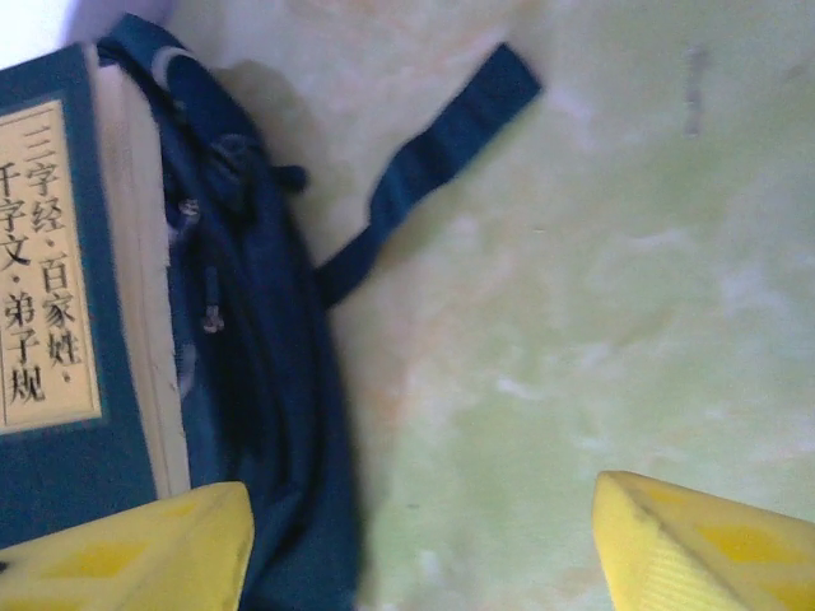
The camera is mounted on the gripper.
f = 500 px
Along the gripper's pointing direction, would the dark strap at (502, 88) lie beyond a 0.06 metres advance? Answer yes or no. yes
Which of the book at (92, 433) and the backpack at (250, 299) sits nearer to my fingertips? book
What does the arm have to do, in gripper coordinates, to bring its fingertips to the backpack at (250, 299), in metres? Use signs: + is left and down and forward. [0.079, 0.025, 0.148]
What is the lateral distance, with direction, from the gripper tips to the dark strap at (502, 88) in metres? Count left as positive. -0.031
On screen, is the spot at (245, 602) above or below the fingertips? below
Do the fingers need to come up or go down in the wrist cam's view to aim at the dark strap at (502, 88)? up
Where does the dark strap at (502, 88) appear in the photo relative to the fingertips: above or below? above
